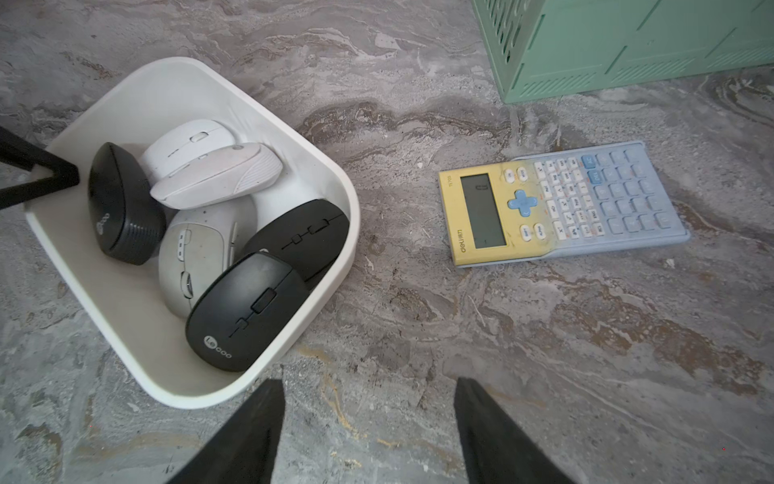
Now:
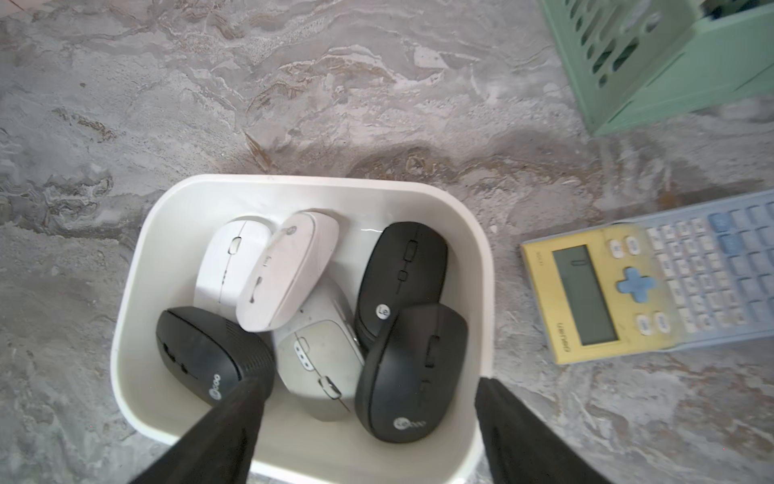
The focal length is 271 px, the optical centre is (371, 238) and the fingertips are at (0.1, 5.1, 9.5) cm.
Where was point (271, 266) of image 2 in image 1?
[202, 161]
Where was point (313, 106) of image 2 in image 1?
[288, 67]
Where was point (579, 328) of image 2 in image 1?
[475, 235]
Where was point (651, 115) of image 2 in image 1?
[545, 87]
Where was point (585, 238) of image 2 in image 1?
[487, 168]
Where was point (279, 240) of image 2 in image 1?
[224, 148]
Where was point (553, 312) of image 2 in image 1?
[455, 222]
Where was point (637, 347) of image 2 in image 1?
[520, 251]
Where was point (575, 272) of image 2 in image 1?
[478, 193]
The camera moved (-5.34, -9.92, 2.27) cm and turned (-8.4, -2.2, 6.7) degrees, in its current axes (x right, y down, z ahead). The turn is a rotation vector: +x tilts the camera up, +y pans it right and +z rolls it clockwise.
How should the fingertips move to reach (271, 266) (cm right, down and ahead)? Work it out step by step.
In image 1: (202, 161)
Lens distortion: small
With the camera's turn undone = (202, 161) rotated by (8.4, 2.2, -6.7) degrees = (198, 139)
Shift in y = 139 - 266 = -127 px
Pixels from centre = 139 - 238 = -99 px
Depth = (focal length * move down - pixels from centre * move ahead) / shift = (271 * (-9.92) - (-99) * 2.27) / (-127) = (-2688.32 - (-224.73)) / (-127) = -2463.59 / (-127) = 19.4 cm
Right of the camera = (x - centre x) * depth / focal length = (271 - 371) * 19.4 / 271 = -7.2 cm
Down from the camera = (y - centre y) * depth / focal length = (266 - 238) * 19.4 / 271 = 2.0 cm
Offset = (right, down, depth) - fingertips = (-7.2, 2.0, 19.4) - (0.1, 5.1, 9.5) = (-7.3, -3.1, 9.9) cm
If I closed now, would that point be between the fingertips? no
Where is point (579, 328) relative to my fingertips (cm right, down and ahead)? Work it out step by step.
In image 1: (475, 235)
Lens distortion: small
With the camera's turn undone = (475, 235) rotated by (8.4, 2.2, -6.7) degrees = (485, 181)
Shift in y = 181 - 328 = -147 px
Pixels from centre = 181 - 238 = -57 px
Depth = (focal length * move down - pixels from centre * move ahead) / shift = (271 * (-9.92) - (-57) * 2.27) / (-147) = (-2688.32 - (-129.39)) / (-147) = -2558.93 / (-147) = 17.4 cm
Right of the camera ≈ 13.4 cm
Down from the camera ≈ 5.4 cm
Offset = (right, down, depth) - fingertips = (13.4, 5.4, 17.4) - (0.1, 5.1, 9.5) = (13.3, 0.3, 7.9) cm
If I closed now, would that point be between the fingertips? no
